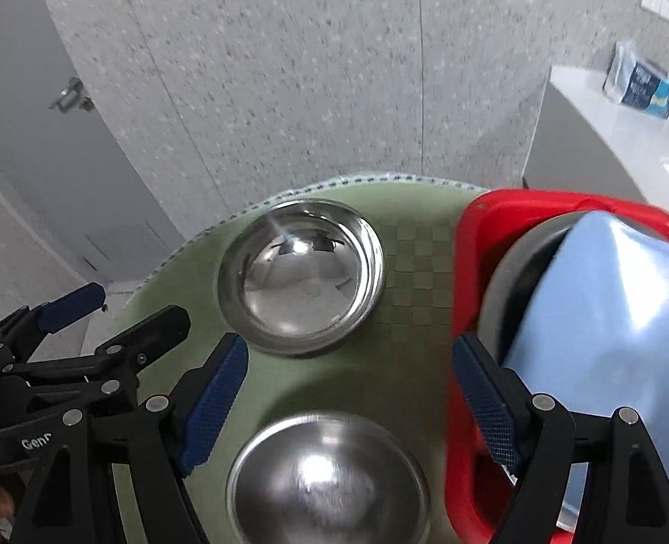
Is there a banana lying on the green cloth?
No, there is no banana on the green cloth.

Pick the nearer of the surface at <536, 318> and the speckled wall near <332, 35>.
The surface at <536, 318>

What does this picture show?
It shows black gripper fingers with blue pads above a green-covered table holding two shiny metal bowls and a red container.

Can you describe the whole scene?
Two shiny metal bowls sit on a green-covered table with a rounded edge, next to a red container holding a grey round item and a light blue item. Black gripper parts with dark blue pads reach in from the bottom and left. Behind the table are a speckled grey wall, a grey door with a metal handle, and a white surface with a plastic packet on it.

